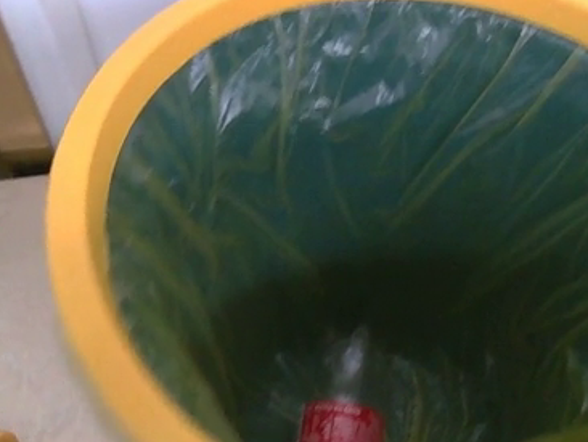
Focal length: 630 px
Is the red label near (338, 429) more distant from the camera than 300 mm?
Yes

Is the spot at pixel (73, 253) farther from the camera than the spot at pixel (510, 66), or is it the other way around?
The spot at pixel (510, 66)

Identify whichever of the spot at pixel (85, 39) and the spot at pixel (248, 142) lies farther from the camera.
The spot at pixel (85, 39)

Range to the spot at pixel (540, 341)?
357 mm

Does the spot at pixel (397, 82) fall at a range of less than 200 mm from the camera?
No

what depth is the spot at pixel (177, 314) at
300 mm

